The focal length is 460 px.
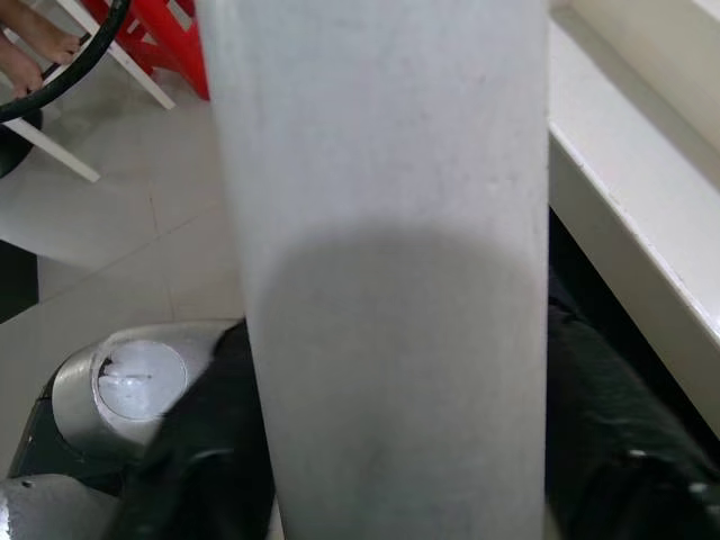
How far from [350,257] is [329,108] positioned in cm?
1.7

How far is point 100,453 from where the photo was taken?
0.28 meters

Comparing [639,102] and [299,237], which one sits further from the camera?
[639,102]

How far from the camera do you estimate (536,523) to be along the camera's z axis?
6.3 cm

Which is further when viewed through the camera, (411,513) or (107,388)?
(107,388)

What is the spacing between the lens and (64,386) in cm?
29.6

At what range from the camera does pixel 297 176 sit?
0.05 meters

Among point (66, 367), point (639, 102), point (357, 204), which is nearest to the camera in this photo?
point (357, 204)

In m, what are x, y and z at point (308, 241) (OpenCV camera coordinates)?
(-0.006, -0.003, 0.053)

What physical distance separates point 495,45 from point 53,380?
0.37 m

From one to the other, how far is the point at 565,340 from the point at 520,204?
27 millimetres

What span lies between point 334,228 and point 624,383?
46mm

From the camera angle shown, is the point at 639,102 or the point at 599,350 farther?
the point at 639,102

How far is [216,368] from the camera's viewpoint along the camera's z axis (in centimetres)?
6.9

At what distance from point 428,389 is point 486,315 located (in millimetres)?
11

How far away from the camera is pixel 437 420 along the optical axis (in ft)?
0.18

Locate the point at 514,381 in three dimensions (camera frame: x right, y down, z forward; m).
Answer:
(0.019, 0.014, 0.057)

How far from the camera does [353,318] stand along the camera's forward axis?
53mm

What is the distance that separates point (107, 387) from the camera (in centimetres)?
28.3

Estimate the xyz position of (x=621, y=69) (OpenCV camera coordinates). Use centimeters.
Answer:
(13.1, -9.9, 23.2)

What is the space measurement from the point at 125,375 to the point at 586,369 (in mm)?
289

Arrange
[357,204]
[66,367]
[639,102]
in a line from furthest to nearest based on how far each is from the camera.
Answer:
[66,367] → [639,102] → [357,204]

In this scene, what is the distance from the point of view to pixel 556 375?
0.215 ft
